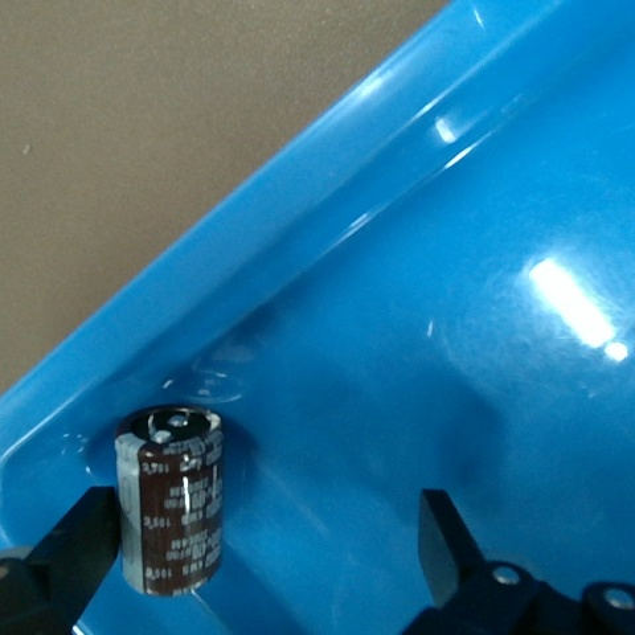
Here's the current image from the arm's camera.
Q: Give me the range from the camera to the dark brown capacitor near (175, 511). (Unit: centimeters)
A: 13.7 centimeters
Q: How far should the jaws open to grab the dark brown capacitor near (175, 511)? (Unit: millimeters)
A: 28 millimeters
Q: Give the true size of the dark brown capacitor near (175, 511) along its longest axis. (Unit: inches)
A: 2.1 inches
